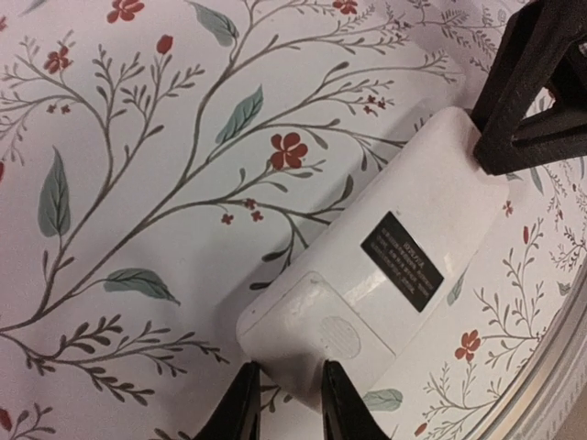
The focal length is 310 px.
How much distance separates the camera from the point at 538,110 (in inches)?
7.00

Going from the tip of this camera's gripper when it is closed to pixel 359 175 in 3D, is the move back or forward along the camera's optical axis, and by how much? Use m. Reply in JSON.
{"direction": "forward", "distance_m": 0.031}

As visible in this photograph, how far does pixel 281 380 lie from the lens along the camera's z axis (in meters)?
0.094

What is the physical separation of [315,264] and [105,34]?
123mm

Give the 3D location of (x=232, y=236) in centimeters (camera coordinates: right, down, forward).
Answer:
(-2.0, 0.7, 10.7)

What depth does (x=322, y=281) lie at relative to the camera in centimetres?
9.6

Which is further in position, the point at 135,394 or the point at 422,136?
the point at 422,136

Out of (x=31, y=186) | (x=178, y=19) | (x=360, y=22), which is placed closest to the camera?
(x=31, y=186)

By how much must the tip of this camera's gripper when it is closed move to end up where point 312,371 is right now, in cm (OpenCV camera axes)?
(0.7, -0.2, 0.1)

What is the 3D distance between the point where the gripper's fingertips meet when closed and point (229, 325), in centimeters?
2.8

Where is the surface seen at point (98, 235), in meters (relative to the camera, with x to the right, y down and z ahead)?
(-0.066, 0.007, 0.093)

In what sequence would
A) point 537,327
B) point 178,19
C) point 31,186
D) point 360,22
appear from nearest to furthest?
point 31,186 → point 178,19 → point 360,22 → point 537,327

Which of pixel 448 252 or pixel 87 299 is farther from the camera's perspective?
pixel 448 252

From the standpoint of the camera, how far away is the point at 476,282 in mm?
139

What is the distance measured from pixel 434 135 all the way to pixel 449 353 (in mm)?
104

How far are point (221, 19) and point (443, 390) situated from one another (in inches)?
7.96

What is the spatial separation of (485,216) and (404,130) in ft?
0.174

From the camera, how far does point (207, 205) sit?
105mm

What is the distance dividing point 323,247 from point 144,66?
9.5cm

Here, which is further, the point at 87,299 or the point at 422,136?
the point at 422,136

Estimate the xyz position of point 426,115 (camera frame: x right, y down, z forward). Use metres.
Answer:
(0.066, -0.048, 0.138)

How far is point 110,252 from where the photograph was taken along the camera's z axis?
9.4 centimetres

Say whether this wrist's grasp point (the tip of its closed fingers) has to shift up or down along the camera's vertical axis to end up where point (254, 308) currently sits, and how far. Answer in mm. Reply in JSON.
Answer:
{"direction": "up", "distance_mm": 23}

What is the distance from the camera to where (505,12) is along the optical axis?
7.33 inches

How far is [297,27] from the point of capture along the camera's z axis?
12.3 cm

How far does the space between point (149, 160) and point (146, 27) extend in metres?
0.059

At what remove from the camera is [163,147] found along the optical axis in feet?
0.337
